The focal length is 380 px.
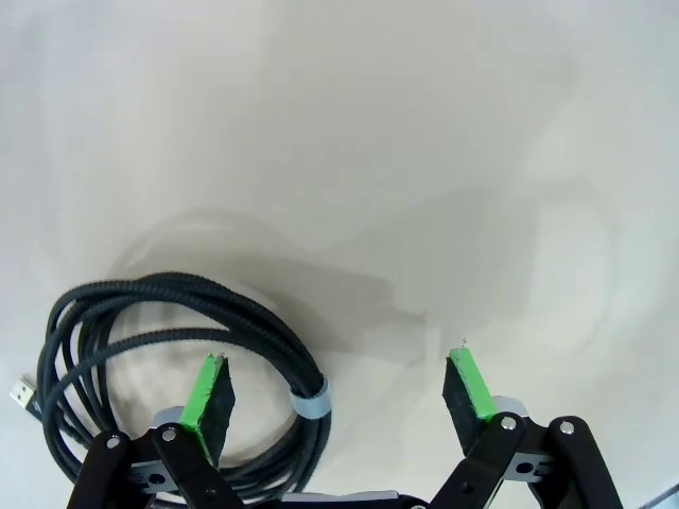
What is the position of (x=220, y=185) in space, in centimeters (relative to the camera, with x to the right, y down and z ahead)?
(-4.2, -2.7, 13.1)

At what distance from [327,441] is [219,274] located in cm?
8.6

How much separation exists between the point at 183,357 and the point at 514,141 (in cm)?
15.9

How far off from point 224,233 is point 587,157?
0.150 meters

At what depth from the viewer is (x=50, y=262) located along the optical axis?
0.134 metres

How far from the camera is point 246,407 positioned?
15.8cm

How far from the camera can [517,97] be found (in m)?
0.126

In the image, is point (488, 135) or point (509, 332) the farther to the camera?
point (509, 332)

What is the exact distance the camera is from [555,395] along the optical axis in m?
0.169

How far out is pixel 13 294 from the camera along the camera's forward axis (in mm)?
138

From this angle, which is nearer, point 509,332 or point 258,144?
point 258,144

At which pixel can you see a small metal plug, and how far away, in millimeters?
[21, 393], 154 millimeters

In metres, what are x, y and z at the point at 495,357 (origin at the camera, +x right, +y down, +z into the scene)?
(0.070, 0.043, 0.158)

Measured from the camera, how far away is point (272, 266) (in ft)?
0.460

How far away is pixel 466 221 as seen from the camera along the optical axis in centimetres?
13.9

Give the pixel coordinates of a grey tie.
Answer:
[310,401]

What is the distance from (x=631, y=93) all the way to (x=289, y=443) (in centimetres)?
22.4

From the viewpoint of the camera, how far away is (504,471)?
0.256ft
